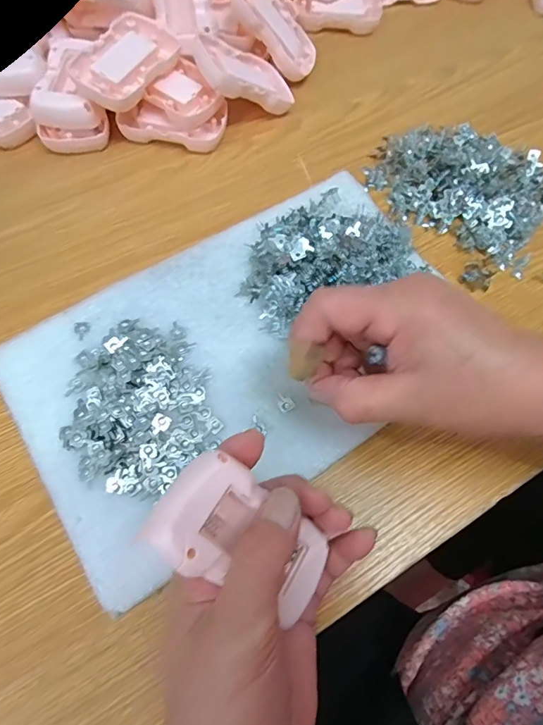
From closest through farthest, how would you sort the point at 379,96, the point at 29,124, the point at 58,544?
the point at 58,544 < the point at 29,124 < the point at 379,96

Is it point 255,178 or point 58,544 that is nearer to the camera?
point 58,544

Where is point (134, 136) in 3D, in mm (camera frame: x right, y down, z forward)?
(-115, -190, 381)

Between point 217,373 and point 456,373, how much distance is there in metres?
0.154

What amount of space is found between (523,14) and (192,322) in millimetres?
535

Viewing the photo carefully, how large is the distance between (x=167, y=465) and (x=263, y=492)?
0.079 metres

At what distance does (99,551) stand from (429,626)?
245 mm

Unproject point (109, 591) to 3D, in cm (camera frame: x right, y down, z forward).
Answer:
(-8.9, 12.7, 24.1)

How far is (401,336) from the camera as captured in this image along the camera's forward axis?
0.670ft

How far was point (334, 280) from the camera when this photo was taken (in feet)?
0.977

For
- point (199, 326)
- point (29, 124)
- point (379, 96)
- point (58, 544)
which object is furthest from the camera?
point (379, 96)

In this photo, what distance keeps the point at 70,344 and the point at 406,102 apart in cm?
38.9

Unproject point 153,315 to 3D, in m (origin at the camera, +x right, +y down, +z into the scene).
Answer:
(-0.082, -0.032, 0.310)

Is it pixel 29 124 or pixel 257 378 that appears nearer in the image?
pixel 257 378

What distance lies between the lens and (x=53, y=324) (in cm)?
30.6

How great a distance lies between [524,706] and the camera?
0.234m

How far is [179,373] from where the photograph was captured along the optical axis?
0.291 metres

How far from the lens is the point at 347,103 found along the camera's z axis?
1.409 feet

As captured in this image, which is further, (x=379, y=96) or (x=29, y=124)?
(x=379, y=96)

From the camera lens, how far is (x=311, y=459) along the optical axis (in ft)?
0.900

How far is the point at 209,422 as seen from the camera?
0.918 feet

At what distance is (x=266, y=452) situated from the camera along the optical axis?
0.274m

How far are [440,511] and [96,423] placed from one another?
8.69 inches
